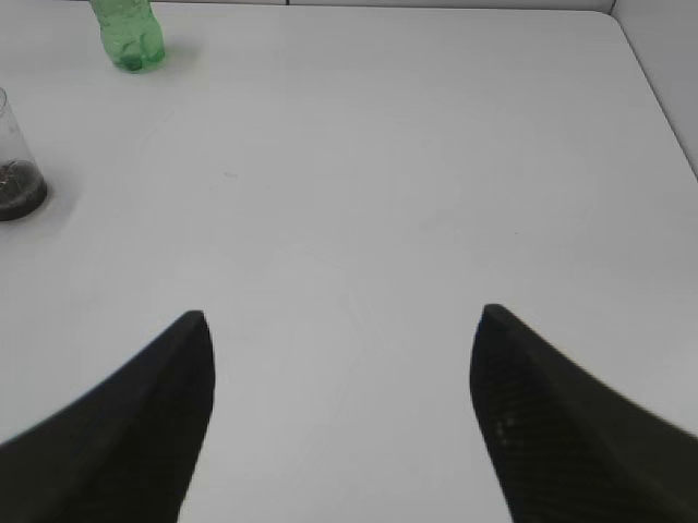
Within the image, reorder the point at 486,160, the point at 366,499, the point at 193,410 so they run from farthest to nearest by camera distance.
the point at 486,160 > the point at 366,499 > the point at 193,410

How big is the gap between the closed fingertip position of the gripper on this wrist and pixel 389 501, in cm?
22.7

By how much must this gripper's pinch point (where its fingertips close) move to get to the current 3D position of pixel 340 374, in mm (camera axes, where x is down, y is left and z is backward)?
(63, 6, -235)

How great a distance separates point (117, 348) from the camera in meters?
0.368

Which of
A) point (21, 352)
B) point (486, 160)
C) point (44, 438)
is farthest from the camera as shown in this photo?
point (486, 160)

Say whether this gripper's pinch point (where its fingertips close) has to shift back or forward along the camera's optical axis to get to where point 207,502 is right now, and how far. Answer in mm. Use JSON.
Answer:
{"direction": "forward", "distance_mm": 188}

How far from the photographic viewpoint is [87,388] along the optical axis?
0.350m

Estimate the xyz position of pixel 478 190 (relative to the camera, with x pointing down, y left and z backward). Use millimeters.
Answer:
(-44, -108, -455)

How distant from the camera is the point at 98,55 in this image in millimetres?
572

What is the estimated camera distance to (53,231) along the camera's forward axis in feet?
1.408

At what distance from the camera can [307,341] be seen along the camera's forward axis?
370 millimetres

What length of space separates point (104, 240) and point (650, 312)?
0.412 m

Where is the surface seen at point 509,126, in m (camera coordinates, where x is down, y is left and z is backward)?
(-0.108, -0.148, -0.503)

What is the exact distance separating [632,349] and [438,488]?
166 mm

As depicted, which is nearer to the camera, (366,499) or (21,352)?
(366,499)

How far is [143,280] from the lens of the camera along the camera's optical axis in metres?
0.401

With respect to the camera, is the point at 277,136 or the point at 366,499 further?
the point at 277,136

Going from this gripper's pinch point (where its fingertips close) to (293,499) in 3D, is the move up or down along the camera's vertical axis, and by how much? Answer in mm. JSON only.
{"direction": "down", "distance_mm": 123}

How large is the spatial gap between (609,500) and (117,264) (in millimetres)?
402

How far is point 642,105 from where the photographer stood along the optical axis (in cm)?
52.2

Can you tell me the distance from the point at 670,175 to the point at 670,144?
42 mm

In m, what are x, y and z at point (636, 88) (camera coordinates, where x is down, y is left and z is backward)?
(-0.152, -0.283, -0.537)

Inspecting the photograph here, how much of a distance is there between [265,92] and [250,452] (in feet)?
1.143

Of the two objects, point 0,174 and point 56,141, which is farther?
point 56,141

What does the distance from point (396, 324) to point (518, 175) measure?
0.183m

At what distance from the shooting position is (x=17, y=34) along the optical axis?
1.955 feet

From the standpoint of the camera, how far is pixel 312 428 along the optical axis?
0.334 m
